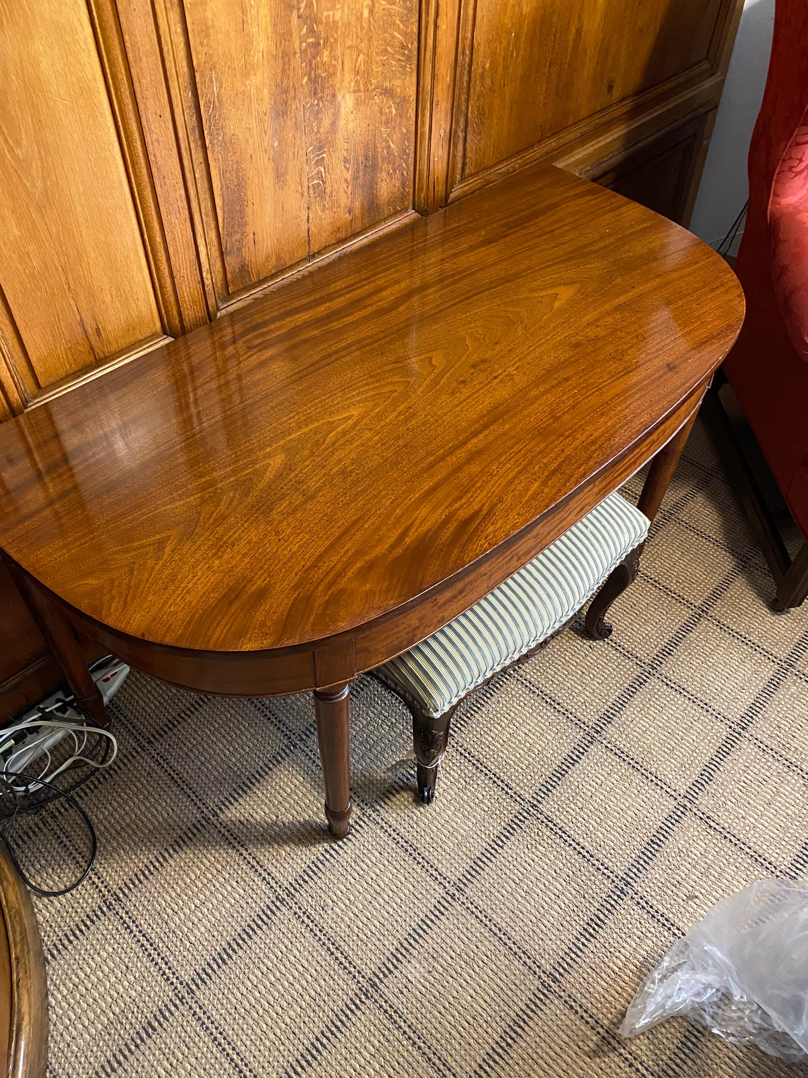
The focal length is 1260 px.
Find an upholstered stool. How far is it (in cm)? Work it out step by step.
Position in the image: (509, 624)
Edges: (414, 715), (634, 508)
Apparent span = sqrt((634 - 414)^2 + (715 - 508)^2) = 302 px
Physical span: about 43.0 cm
Distance from the camera = focal length * physical span / apparent span = 1260 * 43.0 / 302 = 179.4 cm
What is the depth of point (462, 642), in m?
1.754
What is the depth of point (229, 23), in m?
1.584
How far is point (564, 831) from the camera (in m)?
1.960
